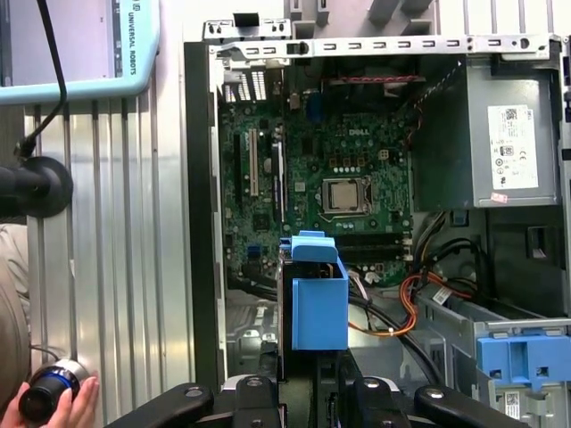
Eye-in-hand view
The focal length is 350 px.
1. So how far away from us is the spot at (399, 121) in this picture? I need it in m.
0.465 meters
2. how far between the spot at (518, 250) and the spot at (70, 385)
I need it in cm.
57.6 centimeters
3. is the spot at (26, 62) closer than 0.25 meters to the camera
nope
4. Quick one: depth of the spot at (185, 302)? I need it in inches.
18.6 inches
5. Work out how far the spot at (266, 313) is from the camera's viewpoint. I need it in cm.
40.7 centimeters
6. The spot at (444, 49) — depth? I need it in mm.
310 millimeters
